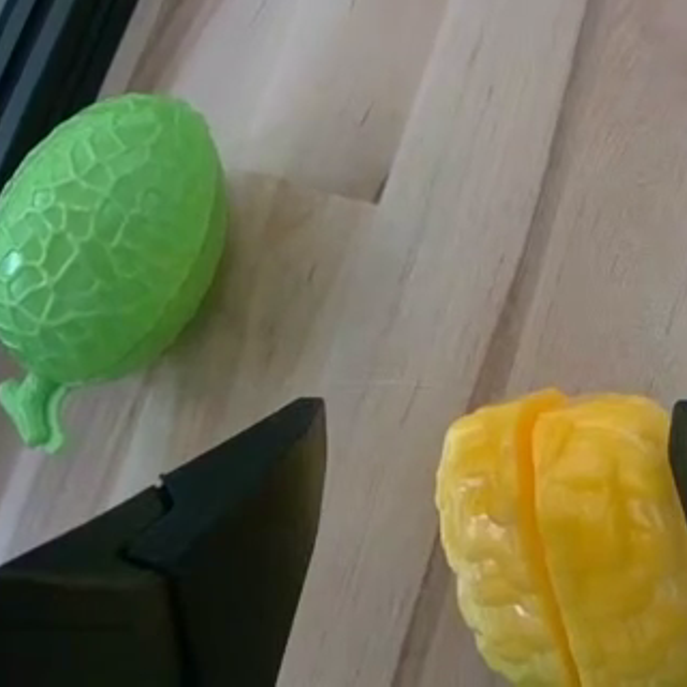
In the wrist camera image, the vertical offset of the yellow fruit at pixel (591, 610) from the gripper's pointing line is 2.7 cm down.
The gap between the jaw tips and the small green lime-like fruit at pixel (99, 250) is about 9.0 cm.
Taken left-right from the claw, the yellow fruit at pixel (591, 610) is located 1.4 cm to the right.
